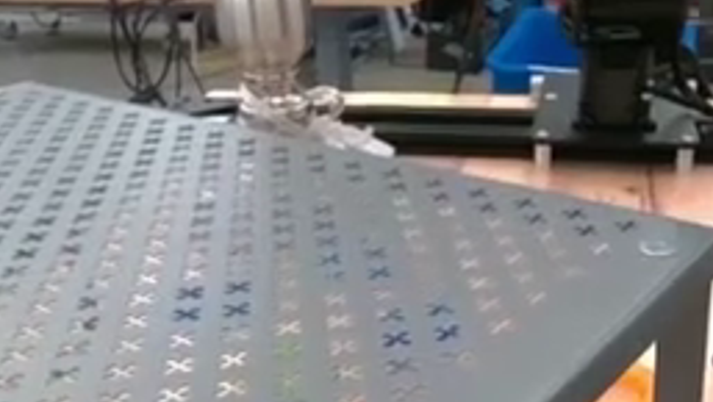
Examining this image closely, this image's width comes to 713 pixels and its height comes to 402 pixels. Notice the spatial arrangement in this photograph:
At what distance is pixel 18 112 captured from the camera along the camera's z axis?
1.267 feet

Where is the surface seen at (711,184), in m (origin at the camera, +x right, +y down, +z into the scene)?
(0.257, -0.013, 0.631)

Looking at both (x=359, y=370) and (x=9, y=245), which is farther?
(x=9, y=245)

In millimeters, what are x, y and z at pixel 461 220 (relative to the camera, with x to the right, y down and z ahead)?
(30, 6, 251)

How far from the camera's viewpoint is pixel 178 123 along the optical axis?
362 millimetres

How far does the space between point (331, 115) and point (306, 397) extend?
0.47m

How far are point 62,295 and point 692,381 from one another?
0.560ft

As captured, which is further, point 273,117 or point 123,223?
point 273,117

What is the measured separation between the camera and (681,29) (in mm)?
652

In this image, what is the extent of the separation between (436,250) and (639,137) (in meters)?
0.49

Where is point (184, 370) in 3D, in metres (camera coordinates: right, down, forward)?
(-0.034, 0.035, 0.184)

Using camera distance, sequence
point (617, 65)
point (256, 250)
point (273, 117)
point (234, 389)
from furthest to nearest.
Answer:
1. point (617, 65)
2. point (273, 117)
3. point (256, 250)
4. point (234, 389)

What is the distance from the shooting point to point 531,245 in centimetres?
23.1

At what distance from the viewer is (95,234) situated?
26.0 cm

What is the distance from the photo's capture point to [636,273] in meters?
0.21

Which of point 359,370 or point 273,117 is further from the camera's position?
point 273,117

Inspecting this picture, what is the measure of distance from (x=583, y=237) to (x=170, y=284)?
106 millimetres

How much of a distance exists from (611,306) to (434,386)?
0.05 metres

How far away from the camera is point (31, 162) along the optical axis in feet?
1.06

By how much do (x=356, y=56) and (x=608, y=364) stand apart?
268.8 cm

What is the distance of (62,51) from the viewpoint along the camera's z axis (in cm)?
374.3

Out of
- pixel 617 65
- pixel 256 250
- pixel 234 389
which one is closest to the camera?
pixel 234 389

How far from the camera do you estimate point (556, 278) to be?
211mm
